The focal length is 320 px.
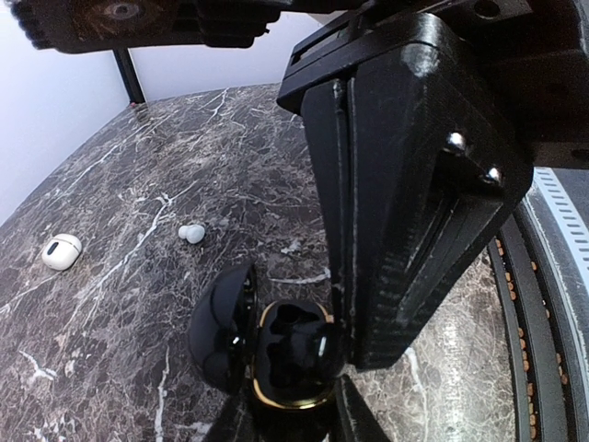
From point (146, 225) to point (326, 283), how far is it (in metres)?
0.210

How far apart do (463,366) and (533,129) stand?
0.163m

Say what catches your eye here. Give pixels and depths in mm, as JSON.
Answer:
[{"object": "black charging case", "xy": [294, 354], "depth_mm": 65}]

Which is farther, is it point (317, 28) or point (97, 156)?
point (317, 28)

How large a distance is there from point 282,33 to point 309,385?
2.300ft

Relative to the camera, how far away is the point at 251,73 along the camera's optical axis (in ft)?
2.241

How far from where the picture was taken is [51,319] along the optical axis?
0.242 metres

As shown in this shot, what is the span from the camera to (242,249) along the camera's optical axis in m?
0.279

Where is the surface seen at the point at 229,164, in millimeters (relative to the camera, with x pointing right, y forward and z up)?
(-73, 392, 74)

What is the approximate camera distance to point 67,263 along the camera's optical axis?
287 millimetres

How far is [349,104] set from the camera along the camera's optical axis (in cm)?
7.5

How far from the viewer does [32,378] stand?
19.4cm

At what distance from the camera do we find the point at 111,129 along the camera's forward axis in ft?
1.995

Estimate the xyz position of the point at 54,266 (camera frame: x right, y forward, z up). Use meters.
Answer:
(-0.256, 0.282, -0.049)

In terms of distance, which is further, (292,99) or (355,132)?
(292,99)

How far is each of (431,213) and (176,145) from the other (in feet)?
1.473

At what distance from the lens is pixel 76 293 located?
10.42 inches

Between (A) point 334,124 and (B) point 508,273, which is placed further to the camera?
(B) point 508,273
